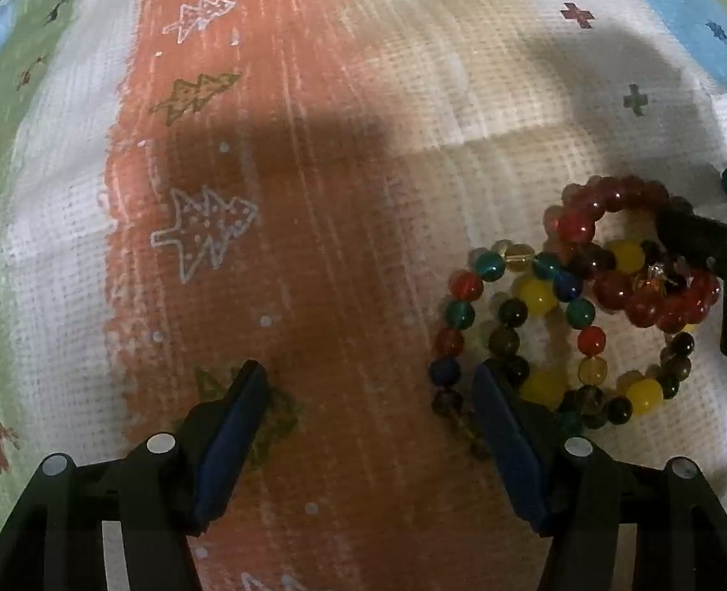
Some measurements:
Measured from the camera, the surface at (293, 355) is 12 cm away.
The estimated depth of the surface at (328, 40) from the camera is 14 cm.
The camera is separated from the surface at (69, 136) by 14 cm.
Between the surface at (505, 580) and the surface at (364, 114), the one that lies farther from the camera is the surface at (364, 114).
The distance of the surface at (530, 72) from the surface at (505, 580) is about 19 cm.
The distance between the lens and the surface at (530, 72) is 13 cm.
